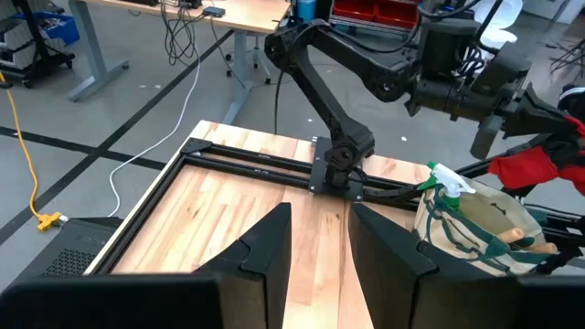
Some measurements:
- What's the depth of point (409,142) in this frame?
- It's roughly 244.6 centimetres from the lens.
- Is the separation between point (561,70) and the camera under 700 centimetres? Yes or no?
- yes
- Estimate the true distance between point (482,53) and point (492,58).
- 2.7 centimetres or so.
